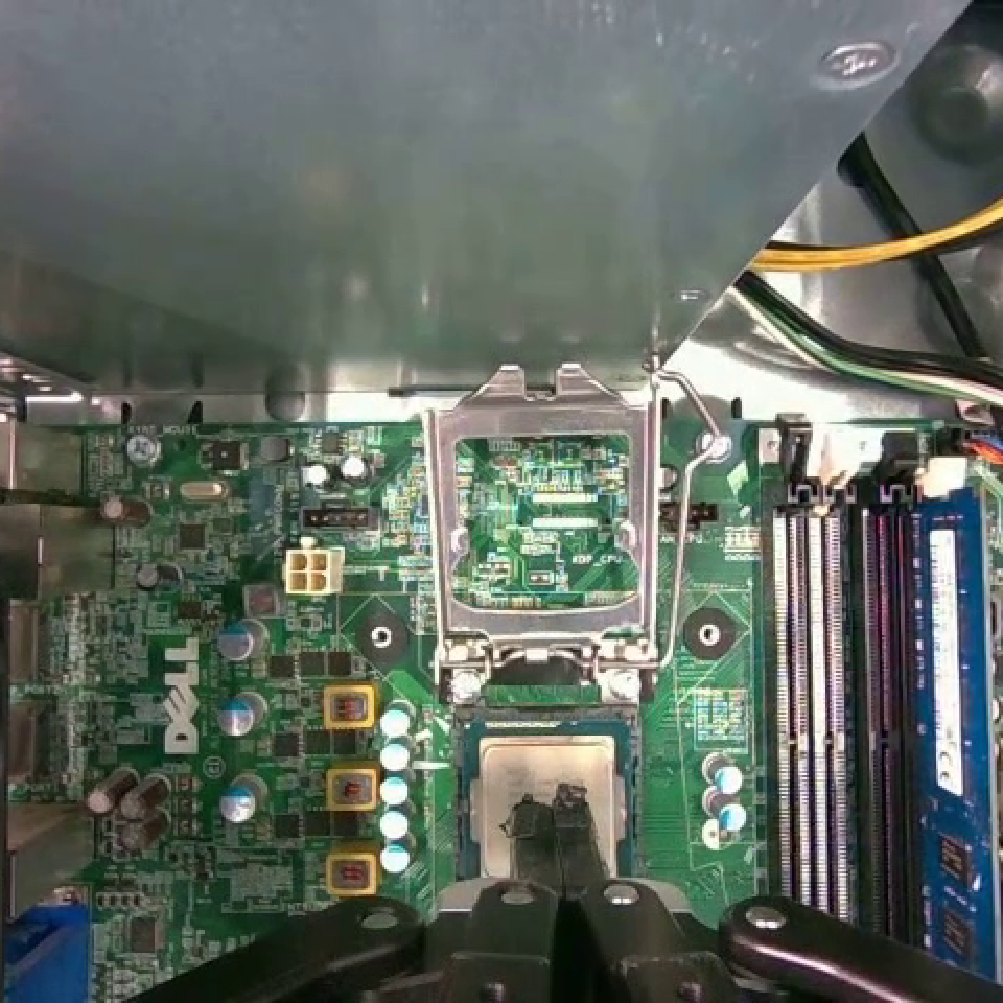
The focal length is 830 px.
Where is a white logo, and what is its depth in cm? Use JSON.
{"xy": [182, 705], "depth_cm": 19.1}
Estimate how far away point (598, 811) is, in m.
0.183
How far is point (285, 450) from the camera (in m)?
0.191
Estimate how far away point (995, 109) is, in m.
0.208
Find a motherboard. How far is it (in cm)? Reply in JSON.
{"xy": [270, 753], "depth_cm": 19.0}
